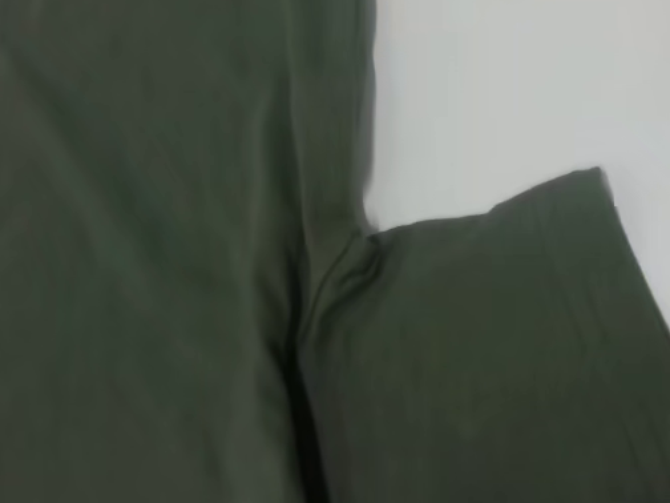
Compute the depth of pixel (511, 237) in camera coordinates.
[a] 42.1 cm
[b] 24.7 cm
[b] 24.7 cm

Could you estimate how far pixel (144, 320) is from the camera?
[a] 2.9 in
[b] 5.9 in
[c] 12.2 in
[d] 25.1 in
[c] 12.2 in

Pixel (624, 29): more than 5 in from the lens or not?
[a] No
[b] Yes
[b] Yes

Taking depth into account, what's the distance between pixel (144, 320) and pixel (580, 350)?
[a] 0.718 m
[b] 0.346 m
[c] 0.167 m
[c] 0.167 m

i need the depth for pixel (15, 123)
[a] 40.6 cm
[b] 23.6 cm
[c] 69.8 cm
[a] 40.6 cm

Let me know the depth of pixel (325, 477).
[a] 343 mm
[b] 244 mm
[b] 244 mm

